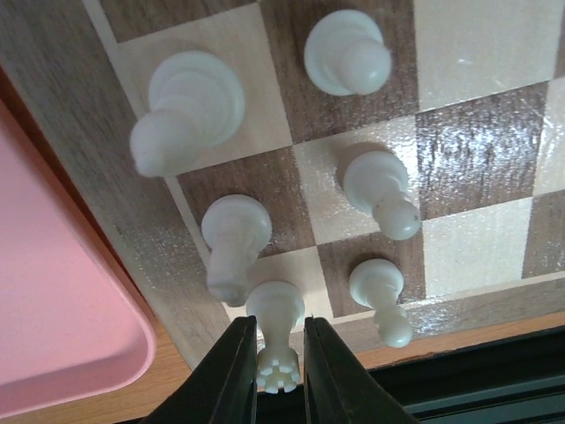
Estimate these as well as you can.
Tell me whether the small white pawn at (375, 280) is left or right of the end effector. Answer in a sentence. I'd say right.
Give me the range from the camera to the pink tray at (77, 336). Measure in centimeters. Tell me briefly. Somewhere near 14.3cm.
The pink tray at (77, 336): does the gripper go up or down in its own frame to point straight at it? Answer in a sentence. Move the gripper down.
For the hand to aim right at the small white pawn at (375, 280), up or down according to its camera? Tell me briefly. Up, in the image.
